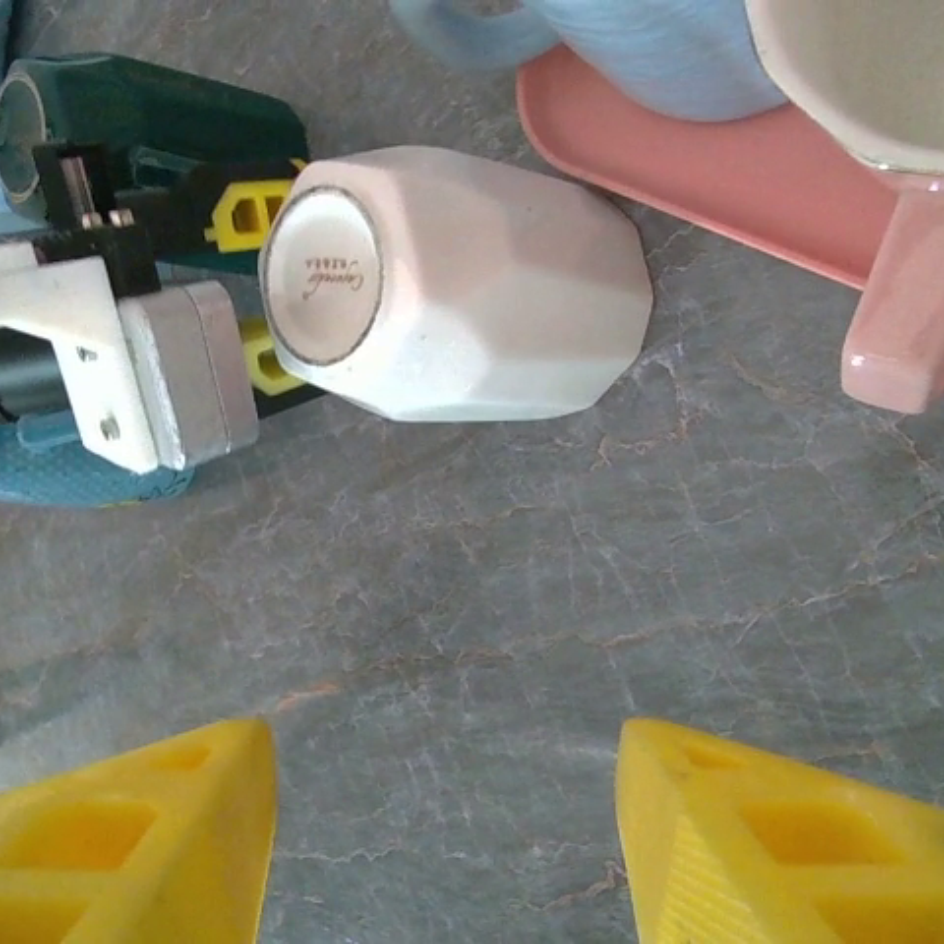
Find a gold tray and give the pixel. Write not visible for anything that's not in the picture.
not visible
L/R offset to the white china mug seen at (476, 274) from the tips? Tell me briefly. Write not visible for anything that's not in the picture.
Close to 0.008 meters right.
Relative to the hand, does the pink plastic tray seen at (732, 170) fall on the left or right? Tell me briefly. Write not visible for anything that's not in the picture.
Hmm, right.
